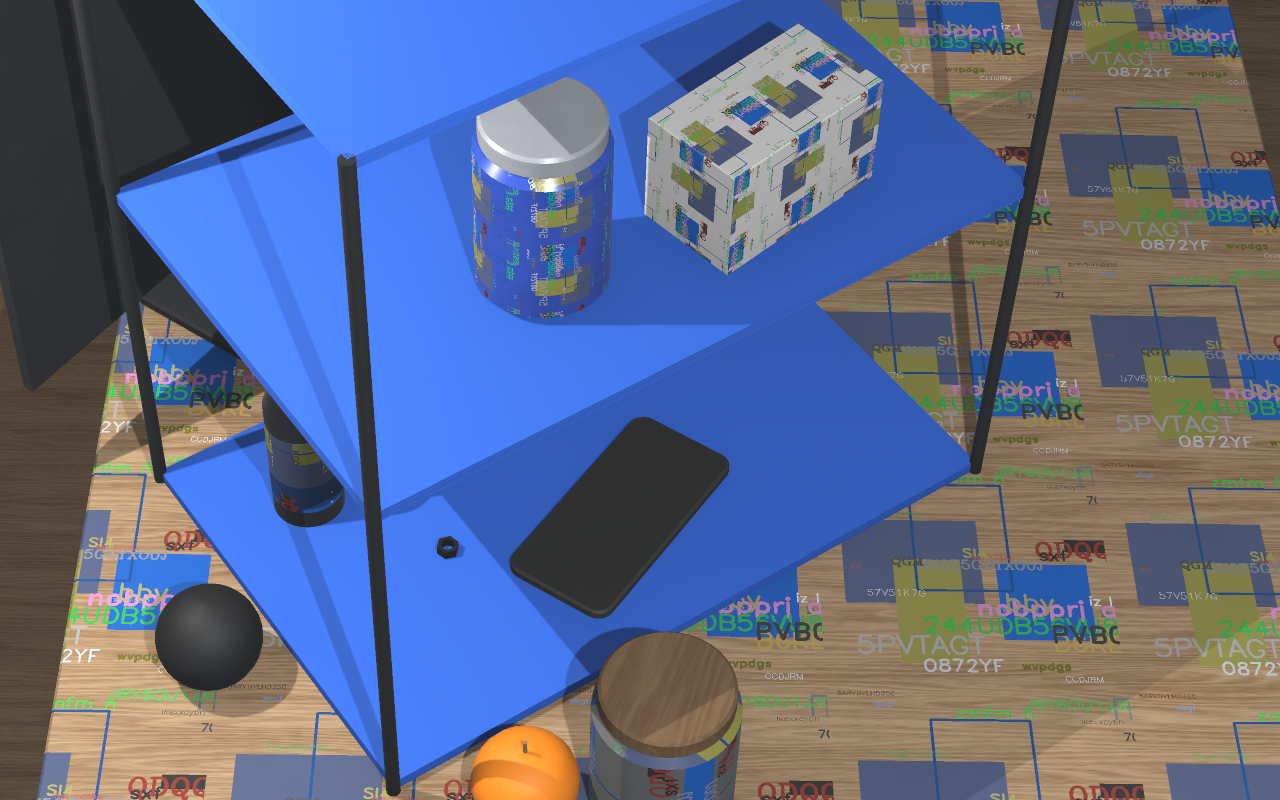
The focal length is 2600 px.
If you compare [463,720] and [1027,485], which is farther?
[1027,485]

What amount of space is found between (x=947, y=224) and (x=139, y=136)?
0.511m

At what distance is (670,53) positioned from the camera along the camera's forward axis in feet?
5.397

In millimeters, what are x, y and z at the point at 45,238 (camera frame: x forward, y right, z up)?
(1605, -367, 100)

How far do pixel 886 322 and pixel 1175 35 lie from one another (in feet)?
1.345

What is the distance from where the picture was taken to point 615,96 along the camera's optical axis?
1.617 metres

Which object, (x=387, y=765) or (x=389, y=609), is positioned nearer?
(x=387, y=765)

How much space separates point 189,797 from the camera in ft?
5.189

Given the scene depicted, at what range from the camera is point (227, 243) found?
1.521 metres

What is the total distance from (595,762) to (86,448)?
52.29 inches

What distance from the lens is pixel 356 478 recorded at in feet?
4.612

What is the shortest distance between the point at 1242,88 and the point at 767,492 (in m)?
0.578

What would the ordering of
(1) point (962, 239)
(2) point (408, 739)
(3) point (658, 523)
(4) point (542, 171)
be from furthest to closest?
1. (1) point (962, 239)
2. (3) point (658, 523)
3. (2) point (408, 739)
4. (4) point (542, 171)

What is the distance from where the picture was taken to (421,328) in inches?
58.30

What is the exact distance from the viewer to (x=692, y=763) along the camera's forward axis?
1.495 metres

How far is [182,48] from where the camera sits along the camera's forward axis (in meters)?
1.636

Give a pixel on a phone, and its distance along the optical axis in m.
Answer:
(619, 517), 1.716 m

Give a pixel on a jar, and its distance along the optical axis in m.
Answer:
[665, 722], 1.491 m

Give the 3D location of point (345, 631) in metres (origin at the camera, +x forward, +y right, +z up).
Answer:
(1.658, -0.188, -0.148)
